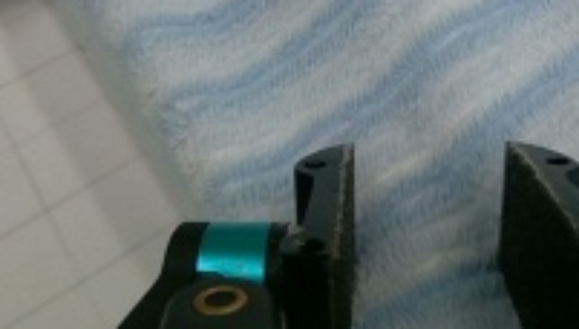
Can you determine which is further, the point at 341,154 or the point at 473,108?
the point at 473,108

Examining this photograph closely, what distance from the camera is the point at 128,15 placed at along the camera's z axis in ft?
0.530

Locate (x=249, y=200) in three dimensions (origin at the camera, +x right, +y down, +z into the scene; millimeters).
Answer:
(-7, 6, 112)

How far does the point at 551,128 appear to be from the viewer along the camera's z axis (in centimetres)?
12.6

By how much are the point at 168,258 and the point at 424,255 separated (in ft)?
0.130

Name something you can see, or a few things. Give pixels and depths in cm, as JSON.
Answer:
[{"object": "towel", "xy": [548, 4], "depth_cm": 14.5}]

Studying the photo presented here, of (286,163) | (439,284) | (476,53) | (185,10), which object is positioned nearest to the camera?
(439,284)

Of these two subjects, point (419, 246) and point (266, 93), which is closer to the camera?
point (419, 246)

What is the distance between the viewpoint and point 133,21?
0.161 metres

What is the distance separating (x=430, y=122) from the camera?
0.430 ft

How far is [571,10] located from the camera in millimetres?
144

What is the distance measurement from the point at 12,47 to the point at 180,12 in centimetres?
4.3

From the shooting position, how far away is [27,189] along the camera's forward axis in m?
0.141

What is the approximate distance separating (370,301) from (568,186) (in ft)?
0.111

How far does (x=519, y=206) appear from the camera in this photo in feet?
0.289

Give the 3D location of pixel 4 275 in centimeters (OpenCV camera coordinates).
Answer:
(-5.6, 2.2, 13.1)

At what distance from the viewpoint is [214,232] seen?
0.082 m

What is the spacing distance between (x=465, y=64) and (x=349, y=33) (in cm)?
2.8
